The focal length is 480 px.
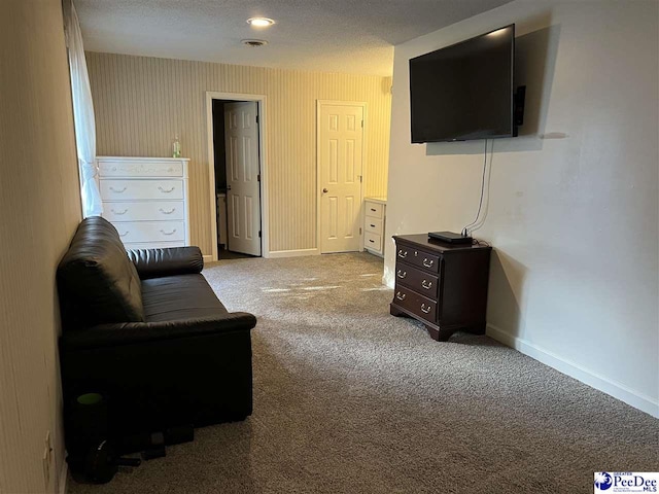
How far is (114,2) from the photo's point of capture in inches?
131

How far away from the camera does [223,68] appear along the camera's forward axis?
5508 millimetres

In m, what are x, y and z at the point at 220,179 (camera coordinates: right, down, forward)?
(-1.56, -0.97, 6.92)

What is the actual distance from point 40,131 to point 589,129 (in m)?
2.74

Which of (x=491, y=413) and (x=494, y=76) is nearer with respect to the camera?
(x=491, y=413)

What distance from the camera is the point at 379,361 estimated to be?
10.0 ft

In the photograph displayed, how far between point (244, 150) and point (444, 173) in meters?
3.02

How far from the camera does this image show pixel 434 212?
4.13m

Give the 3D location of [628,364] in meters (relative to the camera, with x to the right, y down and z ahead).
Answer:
(1.60, 0.63, 2.58)

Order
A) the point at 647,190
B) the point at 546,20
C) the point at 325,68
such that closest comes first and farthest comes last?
the point at 647,190 < the point at 546,20 < the point at 325,68

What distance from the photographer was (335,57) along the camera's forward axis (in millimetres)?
4961

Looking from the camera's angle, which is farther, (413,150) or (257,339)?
(413,150)

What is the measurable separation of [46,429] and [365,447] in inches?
49.7

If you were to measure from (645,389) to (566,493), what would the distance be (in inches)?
38.9

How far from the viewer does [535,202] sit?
10.2 ft

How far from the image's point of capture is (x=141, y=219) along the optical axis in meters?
5.14

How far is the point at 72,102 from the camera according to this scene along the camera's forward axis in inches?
140

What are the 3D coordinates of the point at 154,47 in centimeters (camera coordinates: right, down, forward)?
(-171, -195, 471)

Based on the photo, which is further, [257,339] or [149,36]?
[149,36]

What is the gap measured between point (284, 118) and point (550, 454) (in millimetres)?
4720

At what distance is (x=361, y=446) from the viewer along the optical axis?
216 centimetres

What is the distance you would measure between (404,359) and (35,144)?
91.8 inches

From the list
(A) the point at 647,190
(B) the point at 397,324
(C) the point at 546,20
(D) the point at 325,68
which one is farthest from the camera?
(D) the point at 325,68
